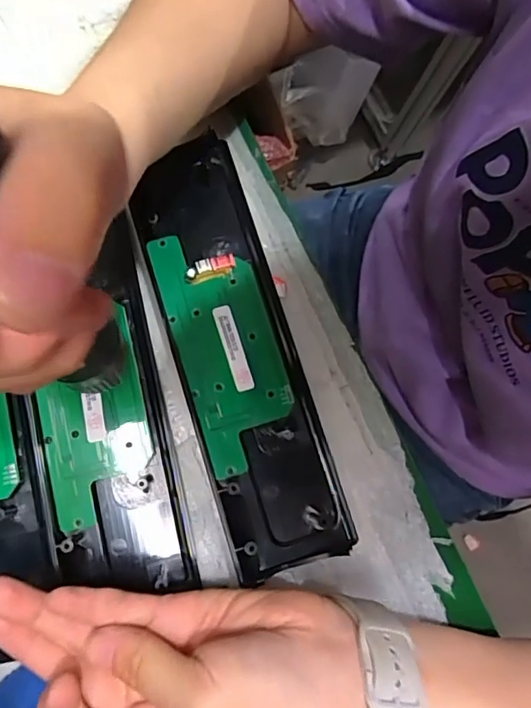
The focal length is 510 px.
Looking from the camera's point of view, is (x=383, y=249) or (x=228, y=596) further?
(x=383, y=249)

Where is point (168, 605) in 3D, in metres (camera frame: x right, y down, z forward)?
(-0.043, 0.110, 0.220)

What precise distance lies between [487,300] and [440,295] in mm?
40

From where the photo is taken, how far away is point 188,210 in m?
0.308

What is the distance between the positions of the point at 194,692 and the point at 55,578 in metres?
0.114

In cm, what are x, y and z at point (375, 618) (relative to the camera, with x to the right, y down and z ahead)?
(4.6, 11.1, 21.6)

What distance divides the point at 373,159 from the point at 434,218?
0.994m

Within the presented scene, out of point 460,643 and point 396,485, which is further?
point 396,485

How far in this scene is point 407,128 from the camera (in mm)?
1080

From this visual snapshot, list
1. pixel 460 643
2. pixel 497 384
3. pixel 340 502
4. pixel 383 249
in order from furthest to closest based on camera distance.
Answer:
1. pixel 383 249
2. pixel 497 384
3. pixel 340 502
4. pixel 460 643

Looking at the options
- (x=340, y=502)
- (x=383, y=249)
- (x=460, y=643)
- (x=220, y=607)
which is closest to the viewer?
(x=220, y=607)

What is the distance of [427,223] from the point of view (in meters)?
0.326

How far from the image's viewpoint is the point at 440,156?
304 mm

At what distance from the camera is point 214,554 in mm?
274

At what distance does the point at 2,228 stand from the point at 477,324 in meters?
0.285

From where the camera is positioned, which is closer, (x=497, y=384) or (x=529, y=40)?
(x=529, y=40)

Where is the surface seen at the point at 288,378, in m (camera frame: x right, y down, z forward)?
(0.012, 0.014, 0.287)

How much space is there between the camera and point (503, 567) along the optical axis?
1.153 m

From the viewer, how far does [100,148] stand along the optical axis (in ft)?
0.365

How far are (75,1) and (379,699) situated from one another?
16.05 inches

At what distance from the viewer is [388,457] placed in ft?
0.991

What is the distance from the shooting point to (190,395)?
0.907ft

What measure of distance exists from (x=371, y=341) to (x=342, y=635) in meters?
0.283
